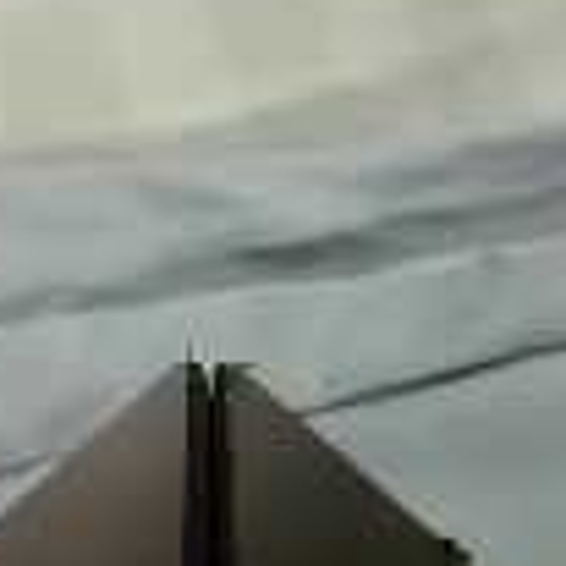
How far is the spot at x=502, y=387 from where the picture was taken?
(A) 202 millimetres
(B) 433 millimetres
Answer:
(B) 433 millimetres
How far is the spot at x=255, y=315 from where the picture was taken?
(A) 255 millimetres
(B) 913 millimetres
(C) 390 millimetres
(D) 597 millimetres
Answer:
(C) 390 millimetres
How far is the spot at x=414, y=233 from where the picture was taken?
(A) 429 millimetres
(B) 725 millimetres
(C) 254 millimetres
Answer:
(A) 429 millimetres
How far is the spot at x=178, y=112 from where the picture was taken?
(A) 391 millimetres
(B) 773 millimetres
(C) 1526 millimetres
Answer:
(A) 391 millimetres
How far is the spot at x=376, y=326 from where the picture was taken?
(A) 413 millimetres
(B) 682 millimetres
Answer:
(A) 413 millimetres
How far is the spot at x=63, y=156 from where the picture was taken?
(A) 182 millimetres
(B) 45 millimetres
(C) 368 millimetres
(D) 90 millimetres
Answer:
(C) 368 millimetres
